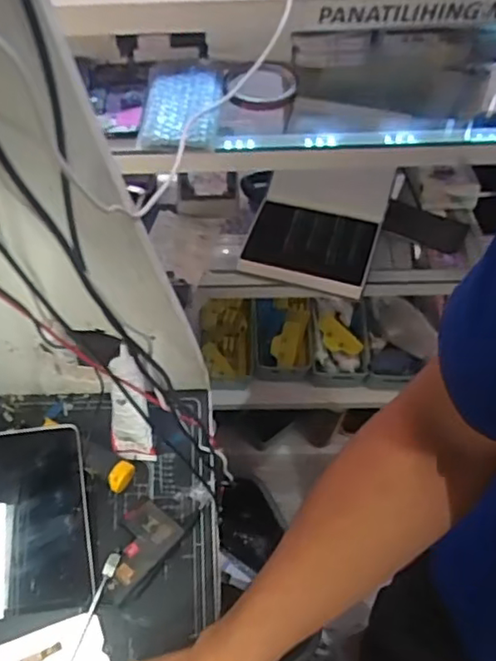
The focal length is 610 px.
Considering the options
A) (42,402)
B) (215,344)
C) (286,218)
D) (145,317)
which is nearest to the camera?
(145,317)

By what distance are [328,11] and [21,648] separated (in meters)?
0.606

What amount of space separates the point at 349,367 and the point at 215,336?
0.259m

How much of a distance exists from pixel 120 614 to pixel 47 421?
20.8 cm

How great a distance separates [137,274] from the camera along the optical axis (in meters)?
0.486

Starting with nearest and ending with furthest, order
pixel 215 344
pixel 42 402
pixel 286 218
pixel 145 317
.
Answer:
pixel 145 317 → pixel 42 402 → pixel 286 218 → pixel 215 344

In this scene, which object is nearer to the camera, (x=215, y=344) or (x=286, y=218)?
(x=286, y=218)

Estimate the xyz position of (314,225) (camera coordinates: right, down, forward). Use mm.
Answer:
(94, -153, 1008)

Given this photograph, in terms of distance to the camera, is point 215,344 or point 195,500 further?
point 215,344

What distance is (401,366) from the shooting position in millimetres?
1145

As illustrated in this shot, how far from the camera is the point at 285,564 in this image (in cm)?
40.8

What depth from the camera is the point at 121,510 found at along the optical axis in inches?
22.58

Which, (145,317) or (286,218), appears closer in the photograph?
(145,317)

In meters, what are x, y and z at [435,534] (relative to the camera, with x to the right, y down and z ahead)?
(0.124, 0.142, 0.418)

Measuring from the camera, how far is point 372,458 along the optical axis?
40.0 centimetres

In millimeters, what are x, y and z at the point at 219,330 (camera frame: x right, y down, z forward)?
(-65, 11, 1198)

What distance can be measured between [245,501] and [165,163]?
563 mm

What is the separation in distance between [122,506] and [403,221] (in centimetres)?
65.1

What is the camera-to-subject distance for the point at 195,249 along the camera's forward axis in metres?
0.967

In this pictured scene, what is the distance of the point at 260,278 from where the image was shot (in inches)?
36.72

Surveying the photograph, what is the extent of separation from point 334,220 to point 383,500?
66.7 cm

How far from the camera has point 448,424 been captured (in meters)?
0.391

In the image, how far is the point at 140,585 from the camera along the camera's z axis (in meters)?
0.535
